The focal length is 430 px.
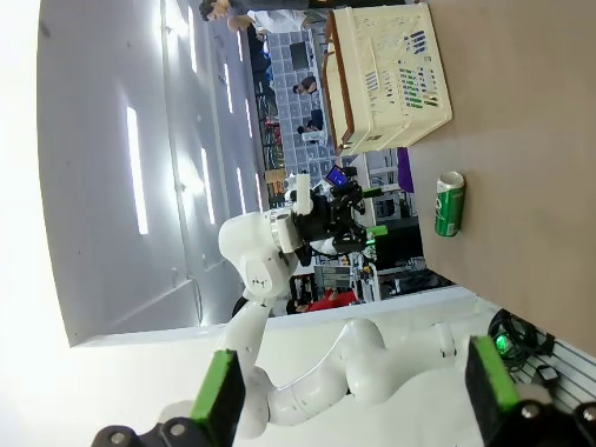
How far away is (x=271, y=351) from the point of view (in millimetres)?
1812

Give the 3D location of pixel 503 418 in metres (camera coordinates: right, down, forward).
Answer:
(0.050, 0.049, 0.089)

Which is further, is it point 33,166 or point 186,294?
point 186,294

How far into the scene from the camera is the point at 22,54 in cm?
187.8

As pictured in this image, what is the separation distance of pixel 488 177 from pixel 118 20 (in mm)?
3212

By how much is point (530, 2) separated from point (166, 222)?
332.7 centimetres

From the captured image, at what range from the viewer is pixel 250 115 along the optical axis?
5692mm

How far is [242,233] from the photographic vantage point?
2.847 ft

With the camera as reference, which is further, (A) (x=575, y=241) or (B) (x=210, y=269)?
(B) (x=210, y=269)

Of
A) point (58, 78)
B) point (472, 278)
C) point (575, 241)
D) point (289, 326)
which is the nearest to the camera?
point (575, 241)

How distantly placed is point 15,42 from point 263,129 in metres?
3.987

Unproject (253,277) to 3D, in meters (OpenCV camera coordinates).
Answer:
(-0.094, 0.113, 0.892)

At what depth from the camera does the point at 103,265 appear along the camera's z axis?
2412 millimetres

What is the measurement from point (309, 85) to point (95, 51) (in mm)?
3288

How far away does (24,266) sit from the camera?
74.71 inches

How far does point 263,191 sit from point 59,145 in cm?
371.7

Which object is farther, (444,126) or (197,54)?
(197,54)

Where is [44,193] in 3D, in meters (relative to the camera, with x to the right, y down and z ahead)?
(-1.323, -0.151, 1.937)

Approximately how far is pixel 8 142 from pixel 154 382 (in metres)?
1.470

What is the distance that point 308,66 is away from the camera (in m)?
5.393

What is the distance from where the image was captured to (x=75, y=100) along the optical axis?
2298 mm

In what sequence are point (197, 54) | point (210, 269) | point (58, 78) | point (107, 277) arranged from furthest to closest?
point (197, 54) > point (210, 269) > point (107, 277) > point (58, 78)

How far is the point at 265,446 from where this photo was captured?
1825mm
